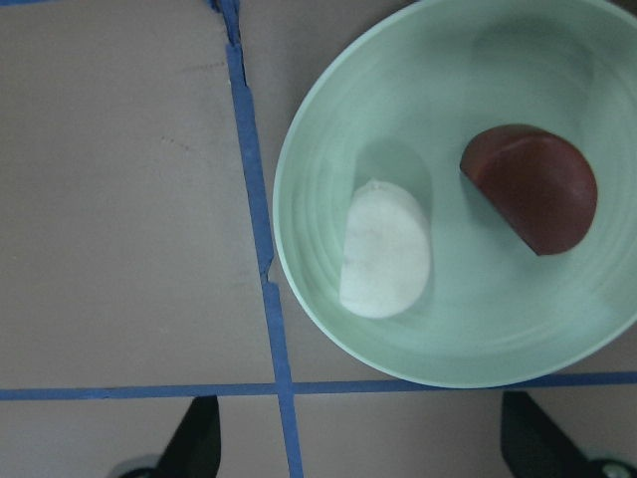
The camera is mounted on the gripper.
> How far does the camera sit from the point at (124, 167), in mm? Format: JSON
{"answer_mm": 241}
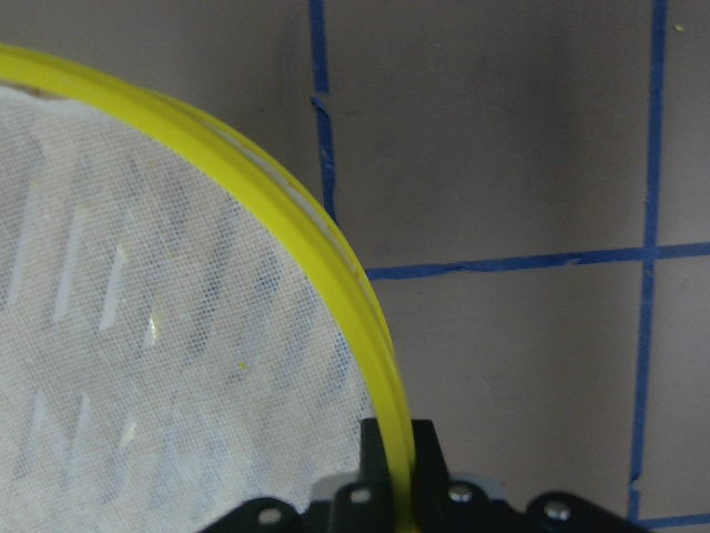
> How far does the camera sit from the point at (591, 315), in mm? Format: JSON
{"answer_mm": 395}
